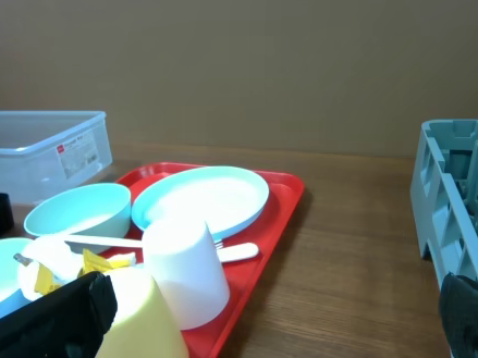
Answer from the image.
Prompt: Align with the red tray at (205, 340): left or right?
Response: left

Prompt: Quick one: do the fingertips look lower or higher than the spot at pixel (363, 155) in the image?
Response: lower

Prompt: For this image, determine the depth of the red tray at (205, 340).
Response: approx. 30 centimetres

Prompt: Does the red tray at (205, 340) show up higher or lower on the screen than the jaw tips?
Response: lower

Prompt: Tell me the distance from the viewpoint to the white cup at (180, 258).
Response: approx. 29 centimetres

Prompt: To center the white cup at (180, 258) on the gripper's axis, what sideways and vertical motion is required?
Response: 8 centimetres left, then 12 centimetres down

